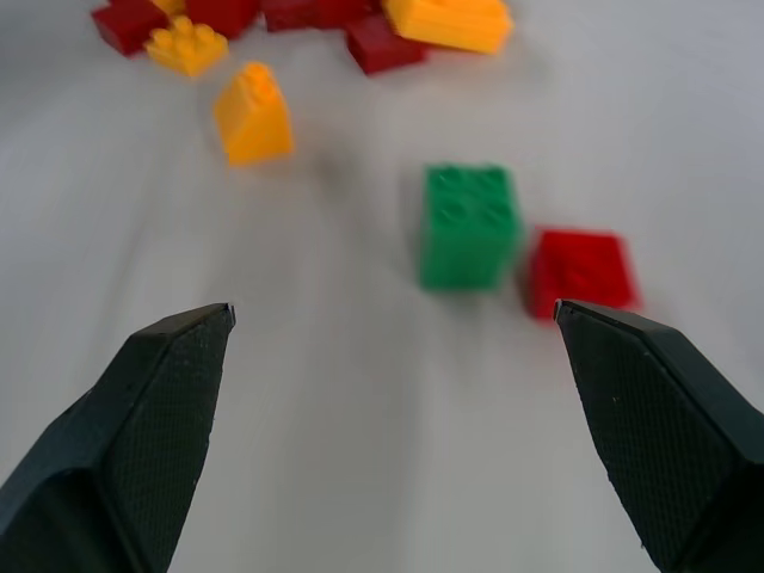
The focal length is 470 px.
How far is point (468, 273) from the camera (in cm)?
18.0
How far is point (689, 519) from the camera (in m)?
0.06
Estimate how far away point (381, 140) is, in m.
0.23
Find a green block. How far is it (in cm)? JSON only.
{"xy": [468, 223], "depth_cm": 16.5}
